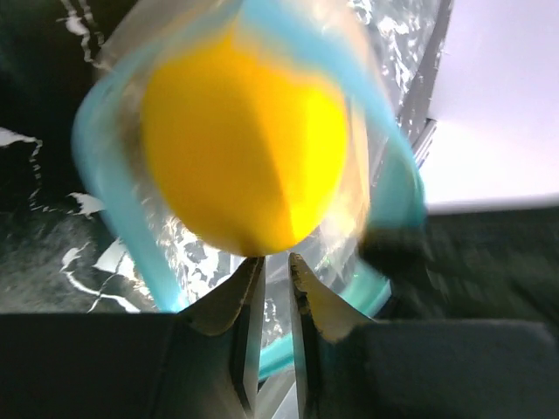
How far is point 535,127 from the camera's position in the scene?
491 millimetres

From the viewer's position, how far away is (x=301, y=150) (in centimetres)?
11.0

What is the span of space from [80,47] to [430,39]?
1.193 feet

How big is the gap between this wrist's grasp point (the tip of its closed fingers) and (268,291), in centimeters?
13.8

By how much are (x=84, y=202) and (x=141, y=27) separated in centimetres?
6.0

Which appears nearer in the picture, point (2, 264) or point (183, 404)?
point (183, 404)

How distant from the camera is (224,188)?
107 mm

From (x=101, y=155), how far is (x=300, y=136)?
0.069 meters

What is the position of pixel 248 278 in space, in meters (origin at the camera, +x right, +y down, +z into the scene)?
(-0.010, 0.020, 0.103)

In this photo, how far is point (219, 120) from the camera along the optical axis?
100mm

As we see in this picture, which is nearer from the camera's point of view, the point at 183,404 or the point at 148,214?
the point at 183,404

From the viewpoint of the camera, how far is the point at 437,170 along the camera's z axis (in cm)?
66.2

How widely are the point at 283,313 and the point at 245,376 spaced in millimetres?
264

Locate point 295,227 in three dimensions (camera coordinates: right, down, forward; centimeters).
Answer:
(0.5, 0.5, 12.2)

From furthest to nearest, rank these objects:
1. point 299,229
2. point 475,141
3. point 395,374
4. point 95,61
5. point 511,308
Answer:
1. point 475,141
2. point 299,229
3. point 95,61
4. point 511,308
5. point 395,374

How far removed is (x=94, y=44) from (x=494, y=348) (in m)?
0.116

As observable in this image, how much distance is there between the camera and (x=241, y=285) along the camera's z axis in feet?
0.321

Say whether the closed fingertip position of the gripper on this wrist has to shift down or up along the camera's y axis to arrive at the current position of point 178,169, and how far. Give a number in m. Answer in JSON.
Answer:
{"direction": "up", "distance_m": 0.033}

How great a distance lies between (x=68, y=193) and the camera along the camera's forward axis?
0.109m

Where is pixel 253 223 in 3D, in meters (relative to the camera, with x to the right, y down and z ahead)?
(-0.009, 0.003, 0.115)

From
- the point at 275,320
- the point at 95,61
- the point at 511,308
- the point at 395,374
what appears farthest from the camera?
the point at 275,320

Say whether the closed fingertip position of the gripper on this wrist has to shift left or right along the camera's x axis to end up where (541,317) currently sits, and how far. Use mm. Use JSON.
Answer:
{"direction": "right", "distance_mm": 57}

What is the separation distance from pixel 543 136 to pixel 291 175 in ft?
1.809

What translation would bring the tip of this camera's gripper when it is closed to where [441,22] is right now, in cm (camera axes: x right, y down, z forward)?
(17.6, -22.5, 21.5)

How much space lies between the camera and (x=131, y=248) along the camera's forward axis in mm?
141

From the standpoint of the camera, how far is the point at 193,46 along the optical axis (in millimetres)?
98

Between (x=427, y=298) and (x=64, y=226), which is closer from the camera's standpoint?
(x=427, y=298)
